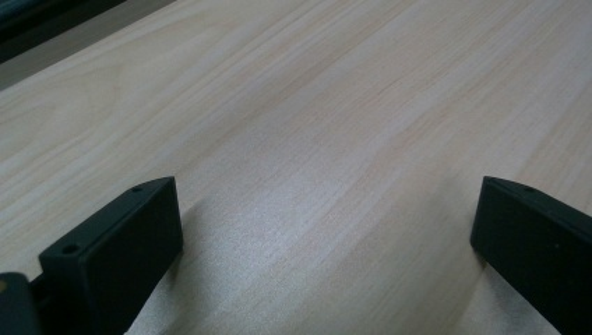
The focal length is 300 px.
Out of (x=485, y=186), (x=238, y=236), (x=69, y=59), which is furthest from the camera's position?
(x=69, y=59)

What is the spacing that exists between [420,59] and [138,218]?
0.142m

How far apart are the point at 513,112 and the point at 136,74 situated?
17.5 centimetres

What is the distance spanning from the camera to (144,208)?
7.3 cm

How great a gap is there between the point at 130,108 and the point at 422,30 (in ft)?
0.493

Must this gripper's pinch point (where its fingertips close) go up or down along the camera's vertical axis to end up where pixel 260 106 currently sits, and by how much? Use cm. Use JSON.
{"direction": "up", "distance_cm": 3.5}

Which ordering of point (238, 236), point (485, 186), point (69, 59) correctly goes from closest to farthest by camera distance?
point (485, 186), point (238, 236), point (69, 59)

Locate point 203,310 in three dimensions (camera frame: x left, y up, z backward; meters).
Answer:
(0.031, -0.047, -0.100)

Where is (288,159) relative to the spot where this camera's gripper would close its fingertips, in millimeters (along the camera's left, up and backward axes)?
(13, 11, -10)

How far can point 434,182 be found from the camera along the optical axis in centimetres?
11.9

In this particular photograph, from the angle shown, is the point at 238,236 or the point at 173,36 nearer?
the point at 238,236

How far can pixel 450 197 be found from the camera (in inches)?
4.59

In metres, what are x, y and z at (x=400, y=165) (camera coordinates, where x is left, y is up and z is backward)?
(-0.042, 0.001, -0.123)

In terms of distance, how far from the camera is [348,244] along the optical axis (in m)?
0.109

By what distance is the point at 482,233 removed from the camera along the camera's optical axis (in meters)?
0.086

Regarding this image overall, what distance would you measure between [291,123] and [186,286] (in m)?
0.075

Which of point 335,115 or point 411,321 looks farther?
point 335,115

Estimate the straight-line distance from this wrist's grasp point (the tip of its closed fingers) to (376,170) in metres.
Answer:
0.025

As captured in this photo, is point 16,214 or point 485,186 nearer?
point 485,186

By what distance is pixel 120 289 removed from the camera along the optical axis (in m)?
0.065

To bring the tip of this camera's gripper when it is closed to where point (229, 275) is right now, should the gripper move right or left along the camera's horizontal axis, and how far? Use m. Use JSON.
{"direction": "left", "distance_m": 0.033}

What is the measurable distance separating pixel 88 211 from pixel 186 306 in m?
0.053

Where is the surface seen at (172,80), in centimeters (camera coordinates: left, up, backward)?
(5.8, 4.1, -14.2)

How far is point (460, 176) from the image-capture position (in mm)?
121

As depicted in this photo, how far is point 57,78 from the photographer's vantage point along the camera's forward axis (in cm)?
14.1

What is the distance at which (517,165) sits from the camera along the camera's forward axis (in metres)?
0.123

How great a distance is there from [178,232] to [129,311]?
0.093 feet
